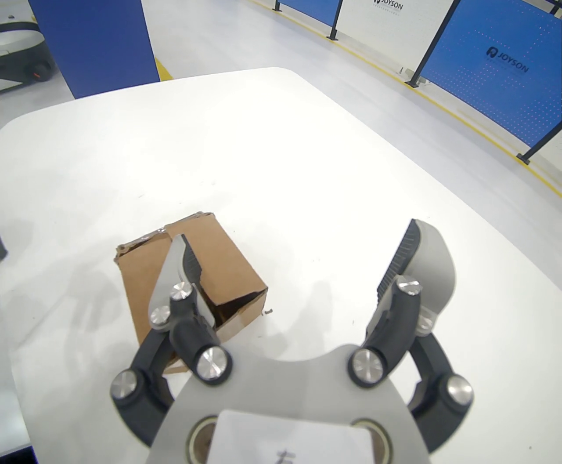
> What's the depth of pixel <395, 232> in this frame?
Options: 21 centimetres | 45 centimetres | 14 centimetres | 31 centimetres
31 centimetres
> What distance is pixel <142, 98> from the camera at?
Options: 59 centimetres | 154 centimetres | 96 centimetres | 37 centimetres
37 centimetres
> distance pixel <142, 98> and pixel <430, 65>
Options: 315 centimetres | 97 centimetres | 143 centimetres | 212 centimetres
315 centimetres
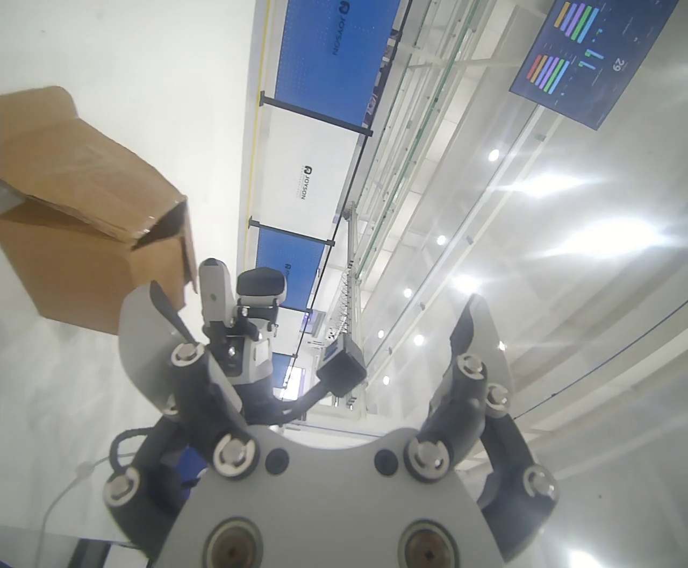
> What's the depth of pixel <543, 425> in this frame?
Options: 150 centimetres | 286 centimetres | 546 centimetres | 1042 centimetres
546 centimetres
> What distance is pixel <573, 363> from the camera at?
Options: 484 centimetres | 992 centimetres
484 centimetres
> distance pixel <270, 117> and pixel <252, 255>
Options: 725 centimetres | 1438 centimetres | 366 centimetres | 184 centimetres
184 centimetres
